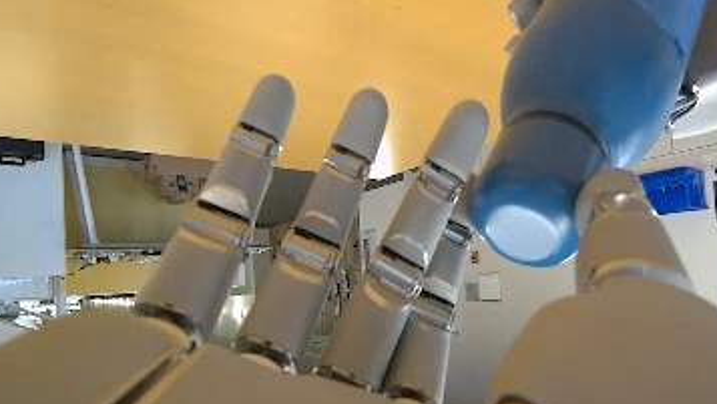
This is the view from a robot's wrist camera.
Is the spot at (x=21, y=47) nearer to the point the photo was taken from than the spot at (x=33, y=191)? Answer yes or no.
yes

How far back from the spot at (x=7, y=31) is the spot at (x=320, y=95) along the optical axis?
roughly 26.5 centimeters

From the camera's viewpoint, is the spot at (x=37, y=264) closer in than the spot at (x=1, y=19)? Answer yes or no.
no

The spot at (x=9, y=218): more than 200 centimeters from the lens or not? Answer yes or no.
yes

